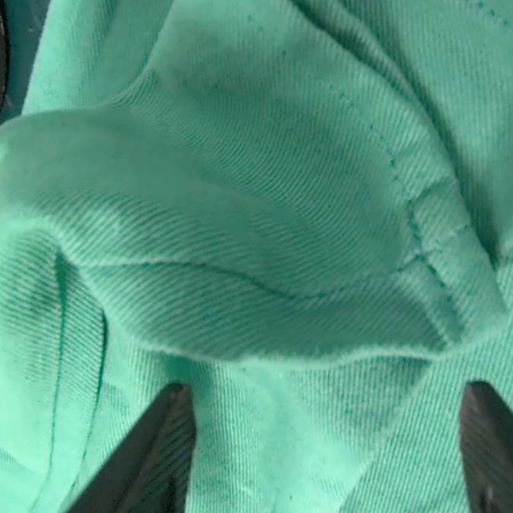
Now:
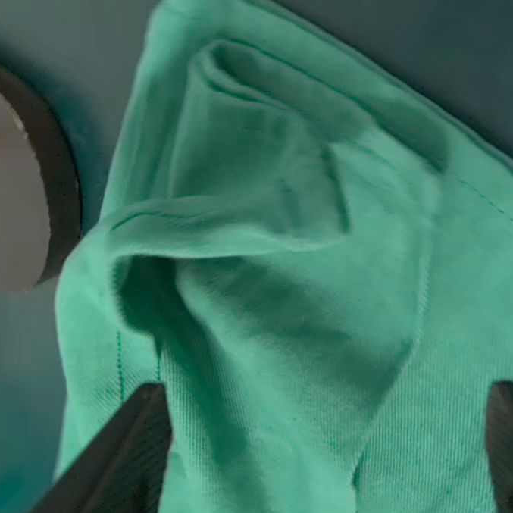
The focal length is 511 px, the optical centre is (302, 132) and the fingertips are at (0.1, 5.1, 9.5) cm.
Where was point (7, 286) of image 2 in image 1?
out of view
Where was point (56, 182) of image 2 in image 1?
out of view
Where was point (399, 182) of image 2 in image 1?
[505, 51]
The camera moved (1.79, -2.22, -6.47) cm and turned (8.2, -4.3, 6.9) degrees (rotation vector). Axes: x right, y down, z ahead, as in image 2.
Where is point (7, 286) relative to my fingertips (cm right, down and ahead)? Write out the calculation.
In image 1: out of view, so can't triangulate
Estimated depth ≈ 29.6 cm
Right of the camera ≈ -17.2 cm
Down from the camera ≈ 8.4 cm
From the fingertips = (right, down, depth) - fingertips = (-17.2, 8.4, 29.6) - (0.1, 5.1, 9.5) = (-17.3, 3.3, 20.1) cm
Between the fingers? no
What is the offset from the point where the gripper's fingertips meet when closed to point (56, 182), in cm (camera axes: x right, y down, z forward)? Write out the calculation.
In image 1: out of view, so can't triangulate
Estimated depth ≈ 26.5 cm
Right of the camera ≈ -12.8 cm
Down from the camera ≈ 2.4 cm
From the fingertips = (right, down, depth) - fingertips = (-12.8, 2.4, 26.5) - (0.1, 5.1, 9.5) = (-12.9, -2.7, 17.0) cm
Between the fingers? no
